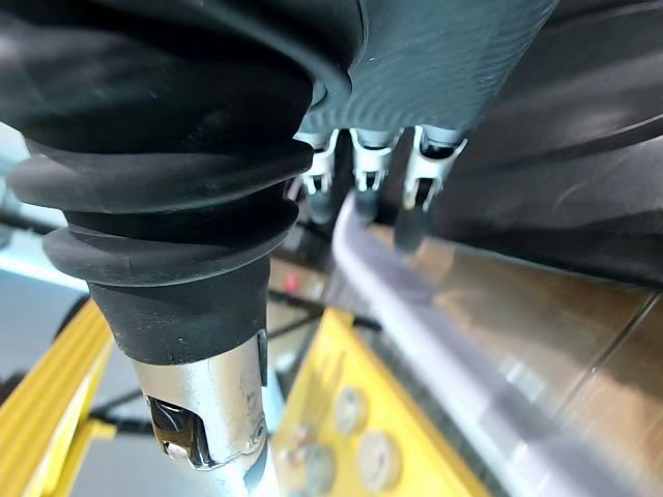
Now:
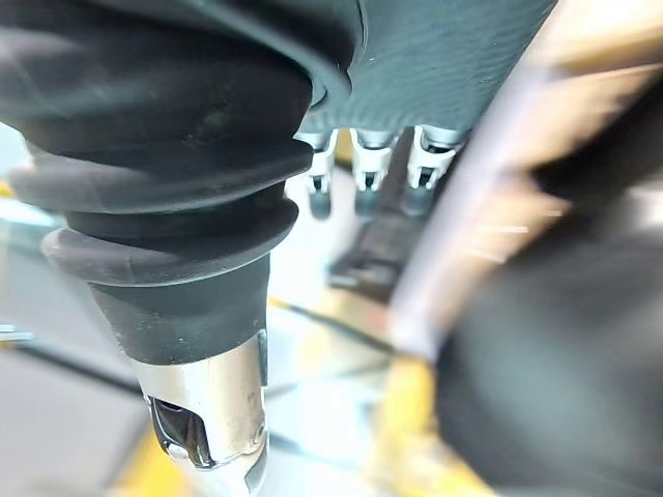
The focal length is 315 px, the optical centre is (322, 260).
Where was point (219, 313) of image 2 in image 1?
on the gripper
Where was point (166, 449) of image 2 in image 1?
on the gripper
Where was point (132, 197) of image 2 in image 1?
on the gripper
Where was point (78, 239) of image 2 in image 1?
on the gripper
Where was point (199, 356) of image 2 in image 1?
on the gripper
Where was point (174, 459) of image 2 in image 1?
on the gripper
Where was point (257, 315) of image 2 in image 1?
on the gripper
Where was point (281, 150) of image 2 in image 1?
on the gripper
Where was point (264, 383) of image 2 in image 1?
on the gripper
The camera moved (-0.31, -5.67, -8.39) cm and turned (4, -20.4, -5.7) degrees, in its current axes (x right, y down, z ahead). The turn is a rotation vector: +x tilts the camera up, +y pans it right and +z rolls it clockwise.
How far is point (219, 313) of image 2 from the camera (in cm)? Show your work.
Same point in image 1: it moves with the camera, so can't triangulate
Depth by eye: about 6.6 cm
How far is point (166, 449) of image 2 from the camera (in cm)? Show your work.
Same point in image 1: it moves with the camera, so can't triangulate
Depth by eye: about 8.6 cm
